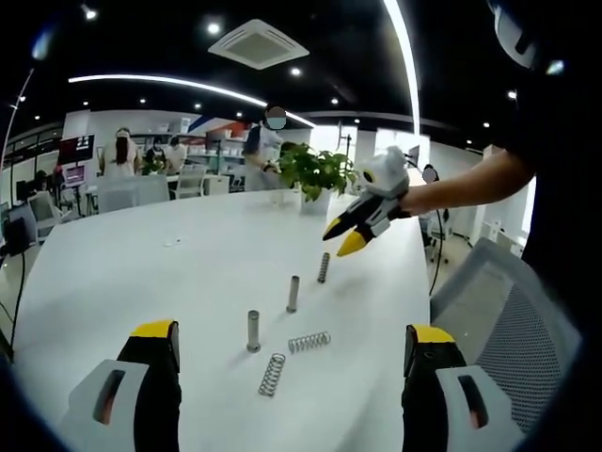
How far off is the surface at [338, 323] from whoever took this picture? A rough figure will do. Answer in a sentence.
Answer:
Relative to the camera, the surface at [338, 323] sits at a depth of 26 centimeters.
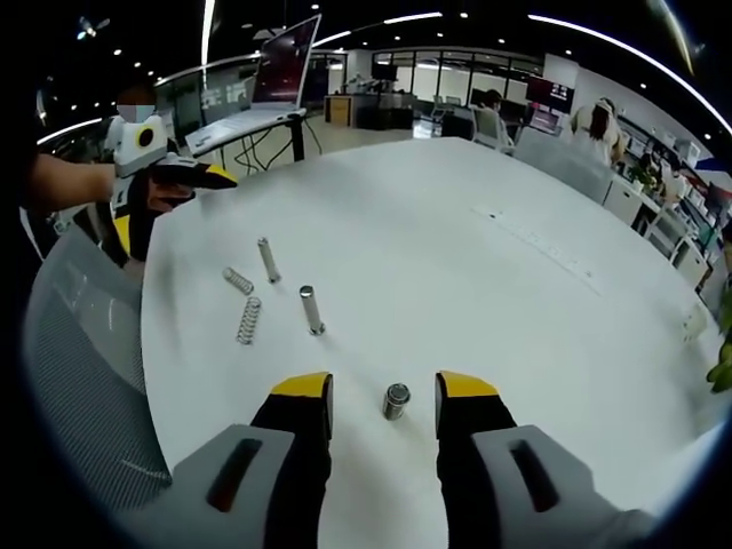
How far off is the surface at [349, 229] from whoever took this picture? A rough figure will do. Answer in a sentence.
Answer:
Relative to the camera, the surface at [349, 229] sits at a depth of 36 centimeters.
